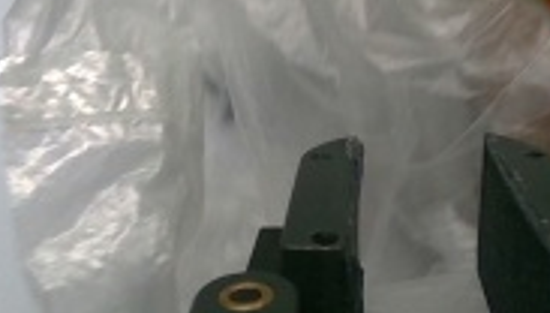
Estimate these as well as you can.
**Question:** Taking 110 mm as the threshold, is the spot at (46,136) beyond it from the camera?
**Answer:** Yes

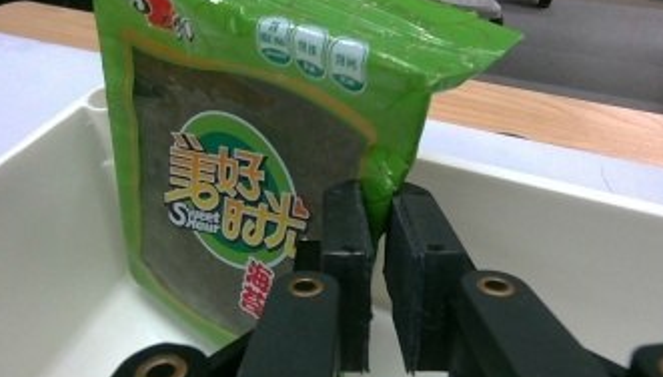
**Question:** Taking 60 mm as the threshold, is the tray wall at (613,229) beyond it from the camera?
**Answer:** Yes

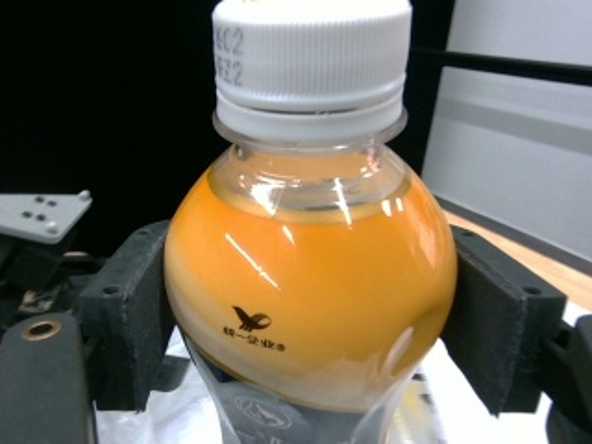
**Question:** Taking 40 mm as the threshold, is the bottle at (309,278) beyond it from the camera?
**Answer:** Yes

